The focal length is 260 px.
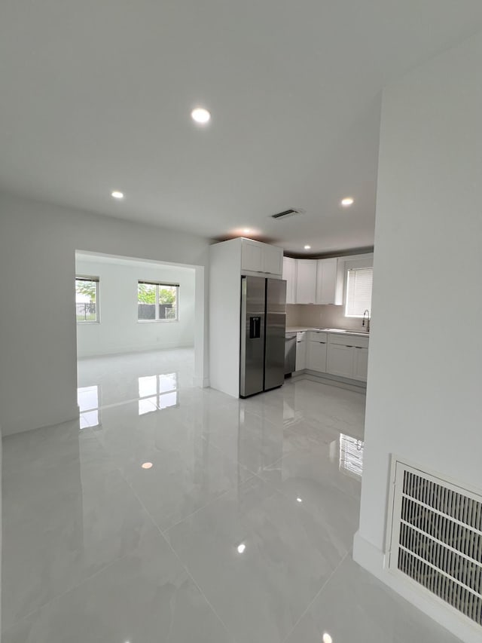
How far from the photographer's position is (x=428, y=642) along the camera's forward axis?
1.12 meters

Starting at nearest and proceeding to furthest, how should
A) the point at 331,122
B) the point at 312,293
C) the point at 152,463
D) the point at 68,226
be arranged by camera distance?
the point at 331,122
the point at 152,463
the point at 68,226
the point at 312,293

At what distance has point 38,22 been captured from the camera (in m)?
1.05

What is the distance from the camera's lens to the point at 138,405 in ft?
12.4

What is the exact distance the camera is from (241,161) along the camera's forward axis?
205cm

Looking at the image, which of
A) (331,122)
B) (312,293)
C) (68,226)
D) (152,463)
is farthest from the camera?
(312,293)

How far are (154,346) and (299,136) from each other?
7.26 meters

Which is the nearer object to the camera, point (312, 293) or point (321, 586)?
point (321, 586)

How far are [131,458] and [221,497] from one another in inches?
40.1

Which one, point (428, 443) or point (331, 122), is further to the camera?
point (331, 122)

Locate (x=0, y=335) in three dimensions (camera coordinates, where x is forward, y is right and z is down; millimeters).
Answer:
(2775, -2607, 155)

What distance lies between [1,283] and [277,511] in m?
3.48

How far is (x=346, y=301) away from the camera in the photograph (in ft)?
17.3

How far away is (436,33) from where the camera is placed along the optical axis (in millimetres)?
1055

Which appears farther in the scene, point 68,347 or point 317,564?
point 68,347

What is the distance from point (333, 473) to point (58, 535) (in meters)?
2.08

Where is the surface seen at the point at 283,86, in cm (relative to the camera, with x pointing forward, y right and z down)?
(133, 22, -122)

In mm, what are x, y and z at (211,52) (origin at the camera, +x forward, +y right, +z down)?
(1160, -135, -1218)

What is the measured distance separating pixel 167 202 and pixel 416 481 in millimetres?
3186

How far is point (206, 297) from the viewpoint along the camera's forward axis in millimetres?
4535

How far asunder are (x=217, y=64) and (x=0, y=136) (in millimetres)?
1644

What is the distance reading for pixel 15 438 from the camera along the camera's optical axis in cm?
277

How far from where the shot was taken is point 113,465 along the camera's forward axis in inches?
92.2
